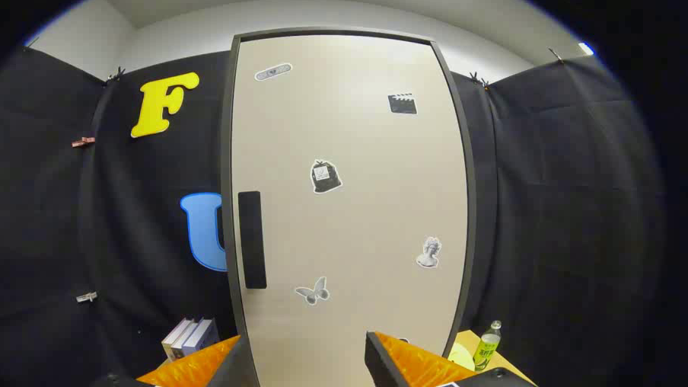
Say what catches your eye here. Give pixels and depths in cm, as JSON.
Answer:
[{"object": "shoe cabinet", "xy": [347, 215], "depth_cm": 34.4}]

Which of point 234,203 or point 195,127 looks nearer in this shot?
point 234,203

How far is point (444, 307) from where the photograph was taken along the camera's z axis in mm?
344

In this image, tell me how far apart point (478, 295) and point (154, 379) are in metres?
1.248

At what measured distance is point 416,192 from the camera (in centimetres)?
35.4

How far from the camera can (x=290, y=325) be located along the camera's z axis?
0.324 m

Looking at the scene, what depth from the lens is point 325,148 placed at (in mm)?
349

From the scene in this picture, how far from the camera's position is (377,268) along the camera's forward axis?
1.120 ft

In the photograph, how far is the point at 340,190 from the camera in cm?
34.6

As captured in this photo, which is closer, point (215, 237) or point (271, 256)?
point (271, 256)

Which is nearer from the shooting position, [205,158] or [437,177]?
[437,177]

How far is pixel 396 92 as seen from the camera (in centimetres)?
36.7

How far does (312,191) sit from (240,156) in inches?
4.80

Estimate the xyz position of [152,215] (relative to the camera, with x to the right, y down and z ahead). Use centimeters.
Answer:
(-65.5, 6.2, 67.6)

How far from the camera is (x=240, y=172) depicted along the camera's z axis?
0.336m

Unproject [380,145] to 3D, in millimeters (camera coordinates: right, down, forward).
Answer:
(55, -81, 356)

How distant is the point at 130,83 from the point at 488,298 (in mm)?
1963

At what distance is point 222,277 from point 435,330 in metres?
0.683
